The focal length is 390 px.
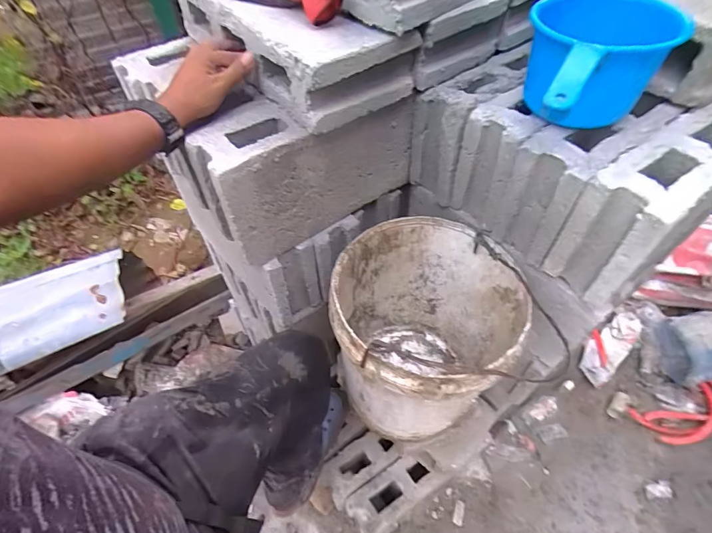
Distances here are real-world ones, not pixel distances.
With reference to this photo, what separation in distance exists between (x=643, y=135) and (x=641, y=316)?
4.463 ft

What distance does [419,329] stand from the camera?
0.94 metres

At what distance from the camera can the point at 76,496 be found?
271mm

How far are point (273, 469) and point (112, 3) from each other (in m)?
1.57

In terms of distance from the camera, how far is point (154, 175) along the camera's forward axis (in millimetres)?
1692

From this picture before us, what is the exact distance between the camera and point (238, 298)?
119.4 centimetres

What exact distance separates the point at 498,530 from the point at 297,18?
1424mm

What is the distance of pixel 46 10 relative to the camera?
1.17m

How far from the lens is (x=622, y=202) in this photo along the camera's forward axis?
1.458 ft

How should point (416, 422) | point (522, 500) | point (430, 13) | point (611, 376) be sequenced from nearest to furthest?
1. point (430, 13)
2. point (416, 422)
3. point (522, 500)
4. point (611, 376)

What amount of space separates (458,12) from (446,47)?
46 millimetres

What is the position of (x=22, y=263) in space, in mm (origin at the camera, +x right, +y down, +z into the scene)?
(-1134, -10, 1311)

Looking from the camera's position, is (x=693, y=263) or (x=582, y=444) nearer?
(x=582, y=444)

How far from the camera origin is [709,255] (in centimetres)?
157.3

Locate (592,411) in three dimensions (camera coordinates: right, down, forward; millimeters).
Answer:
(850, 522, 1386)

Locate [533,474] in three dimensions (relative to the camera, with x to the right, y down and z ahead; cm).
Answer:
(58.5, 68.5, 127.1)

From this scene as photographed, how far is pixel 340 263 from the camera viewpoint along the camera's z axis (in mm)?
621

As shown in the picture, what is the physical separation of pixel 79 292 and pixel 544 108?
107.6 centimetres

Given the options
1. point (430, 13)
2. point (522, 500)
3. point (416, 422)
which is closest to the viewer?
point (430, 13)

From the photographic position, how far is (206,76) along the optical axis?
509mm

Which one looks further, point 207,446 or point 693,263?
point 693,263

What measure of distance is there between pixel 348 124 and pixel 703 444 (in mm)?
1602
